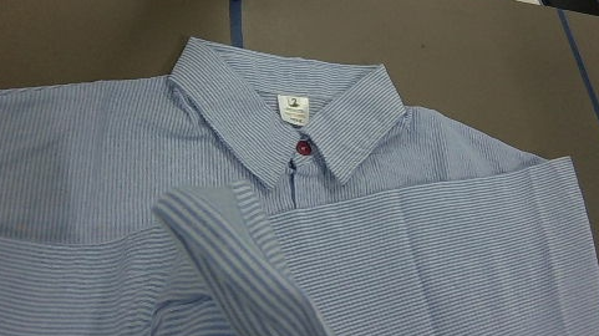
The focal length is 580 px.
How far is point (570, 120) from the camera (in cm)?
58.5
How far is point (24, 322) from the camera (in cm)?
30.4
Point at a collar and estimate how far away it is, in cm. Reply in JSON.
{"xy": [219, 77], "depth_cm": 41.8}
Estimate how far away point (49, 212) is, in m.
0.34
